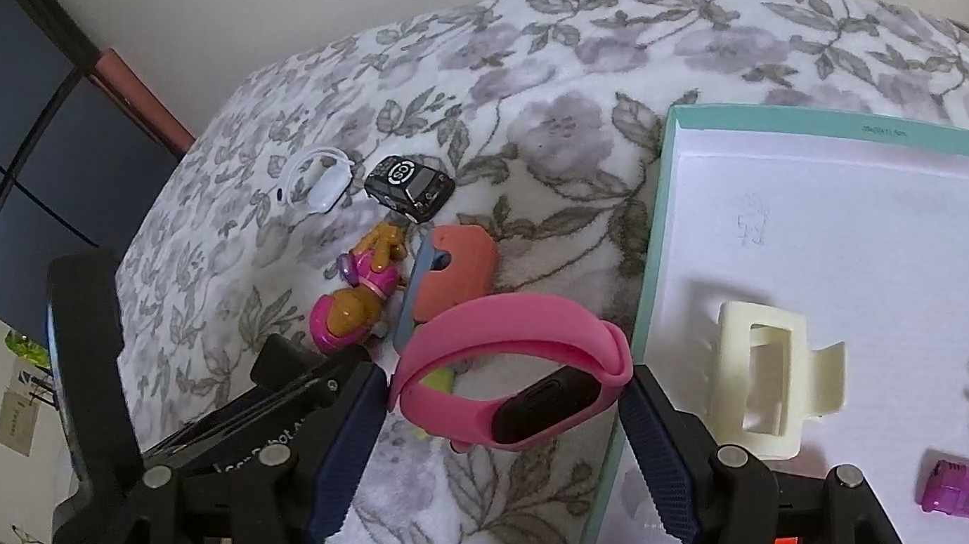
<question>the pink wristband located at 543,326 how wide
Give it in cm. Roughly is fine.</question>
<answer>around 6 cm</answer>
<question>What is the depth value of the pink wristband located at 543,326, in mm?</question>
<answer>around 96 mm</answer>
